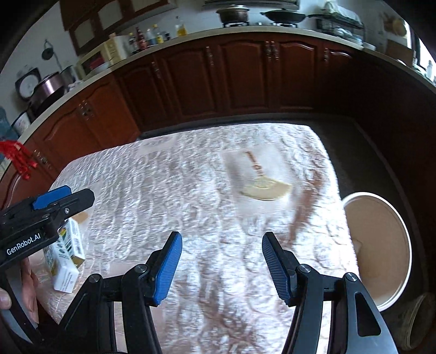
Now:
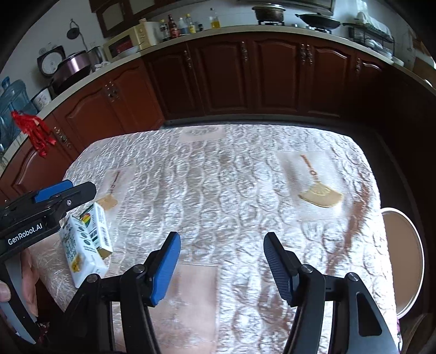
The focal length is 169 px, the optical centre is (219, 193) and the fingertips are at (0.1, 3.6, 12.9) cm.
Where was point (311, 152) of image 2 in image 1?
[258, 146]
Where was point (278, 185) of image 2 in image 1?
[220, 184]
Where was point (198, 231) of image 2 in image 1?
[148, 234]
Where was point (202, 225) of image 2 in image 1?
[151, 228]
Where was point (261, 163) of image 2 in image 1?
[205, 165]
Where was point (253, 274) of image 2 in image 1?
[191, 270]
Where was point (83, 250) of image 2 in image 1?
[58, 257]
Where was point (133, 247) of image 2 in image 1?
[99, 253]
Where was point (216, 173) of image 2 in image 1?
[165, 180]
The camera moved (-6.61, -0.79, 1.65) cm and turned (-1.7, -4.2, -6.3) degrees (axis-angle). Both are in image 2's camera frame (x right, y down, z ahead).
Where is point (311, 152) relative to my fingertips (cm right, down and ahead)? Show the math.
Match in image 1: (258, 146)
Lens distortion: too large to triangulate
Estimated depth ≈ 26.8 cm
Right of the camera ≈ 16.9 cm
Down from the camera ≈ -7.5 cm
From the fingertips = (right, down, depth) − fingertips = (16.9, -7.5, 26.8) − (0.1, 3.6, 12.9) = (16.8, -11.1, 13.9) cm
Would closing now pinch that exact spot? no
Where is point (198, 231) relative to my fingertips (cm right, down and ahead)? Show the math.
Match in image 1: (148, 234)
Lens distortion: too large to triangulate
Estimated depth ≈ 21.9 cm
Right of the camera = (x − centre x) × depth / focal length = (198 − 219) × 21.9 / 169 = -2.7 cm
Down from the camera = (y − centre y) × depth / focal length = (231 − 193) × 21.9 / 169 = 4.9 cm
From the fingertips = (right, down, depth) − fingertips = (-2.7, 4.9, 21.9) − (0.1, 3.6, 12.9) = (-2.8, 1.3, 9.0) cm
Would closing now pinch that exact spot? no
